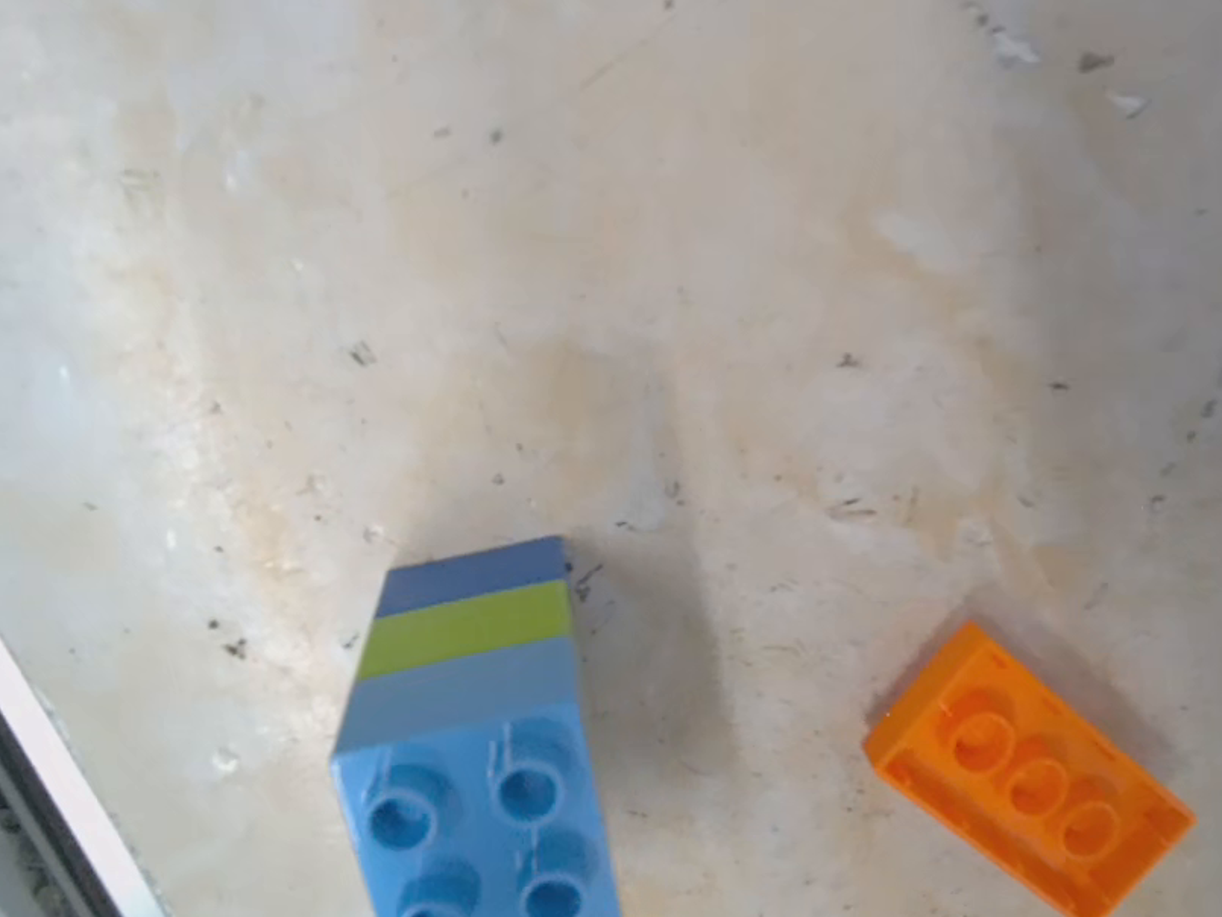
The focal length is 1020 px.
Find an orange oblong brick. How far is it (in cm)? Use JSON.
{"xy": [979, 744], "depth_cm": 20.0}
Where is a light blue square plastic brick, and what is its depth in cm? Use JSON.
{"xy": [463, 750], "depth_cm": 13.3}
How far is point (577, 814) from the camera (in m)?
0.137
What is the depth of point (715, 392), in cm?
17.8
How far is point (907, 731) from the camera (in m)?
0.189
